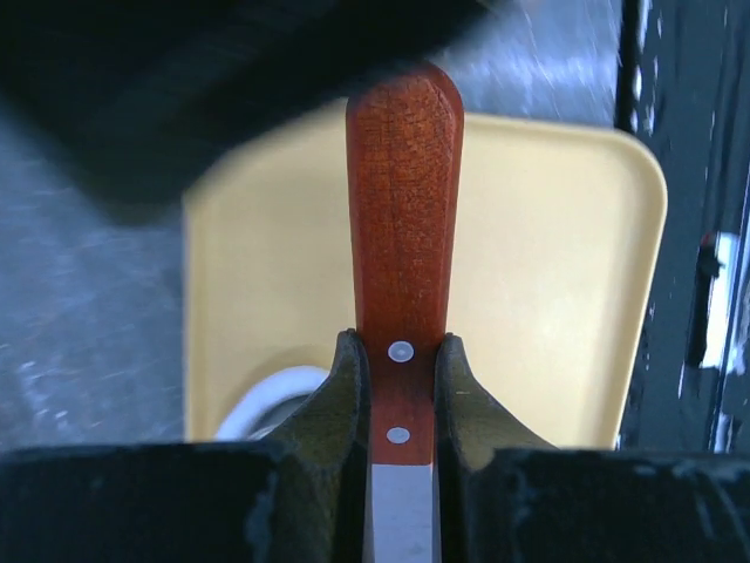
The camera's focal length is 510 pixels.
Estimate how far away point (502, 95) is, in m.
0.235
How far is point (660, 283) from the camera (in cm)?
25.5
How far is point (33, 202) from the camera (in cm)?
24.6
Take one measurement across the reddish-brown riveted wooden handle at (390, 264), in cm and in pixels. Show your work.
Physical size ≈ 2.3 cm
Endpoints: (354, 264), (450, 264)
Size in pixels = 450 − 354 = 96 px
